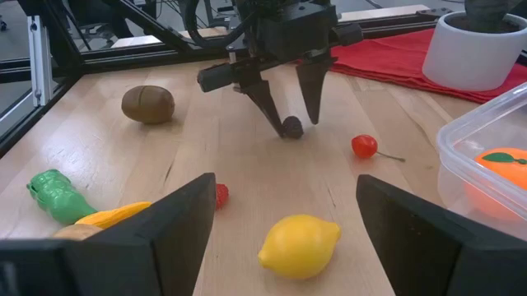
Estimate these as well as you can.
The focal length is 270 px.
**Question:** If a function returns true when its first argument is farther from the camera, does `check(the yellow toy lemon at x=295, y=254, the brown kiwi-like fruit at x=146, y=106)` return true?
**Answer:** no

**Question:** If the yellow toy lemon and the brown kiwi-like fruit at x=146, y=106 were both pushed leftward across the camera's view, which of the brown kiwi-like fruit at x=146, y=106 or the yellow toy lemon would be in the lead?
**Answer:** the brown kiwi-like fruit

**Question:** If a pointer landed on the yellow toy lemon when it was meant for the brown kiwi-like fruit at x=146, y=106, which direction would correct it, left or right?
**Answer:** left

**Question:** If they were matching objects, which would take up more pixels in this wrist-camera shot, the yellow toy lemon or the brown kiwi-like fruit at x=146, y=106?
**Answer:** the yellow toy lemon

